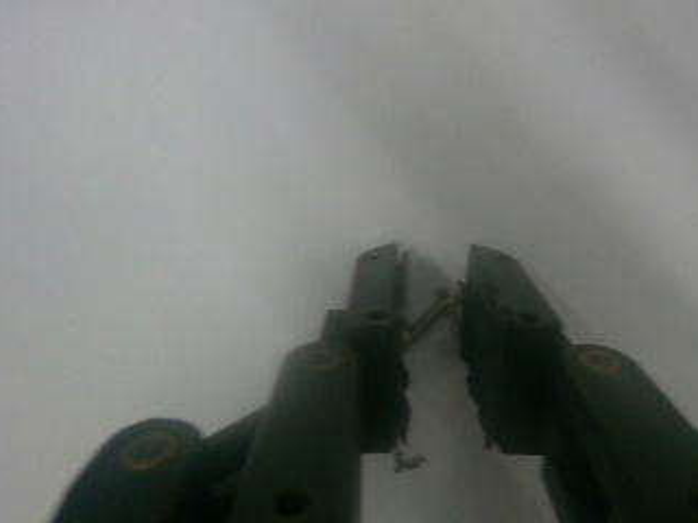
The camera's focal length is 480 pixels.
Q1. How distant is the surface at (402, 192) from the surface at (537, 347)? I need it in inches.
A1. Close to 2.2 inches.

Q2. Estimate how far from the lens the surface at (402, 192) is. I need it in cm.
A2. Roughly 11.4 centimetres.

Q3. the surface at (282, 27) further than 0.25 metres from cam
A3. no

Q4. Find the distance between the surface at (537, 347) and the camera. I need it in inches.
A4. Somewhere near 2.7 inches.

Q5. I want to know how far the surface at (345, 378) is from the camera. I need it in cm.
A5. About 6.5 centimetres from the camera.

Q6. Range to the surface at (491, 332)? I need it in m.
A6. Roughly 0.074 metres from the viewpoint.

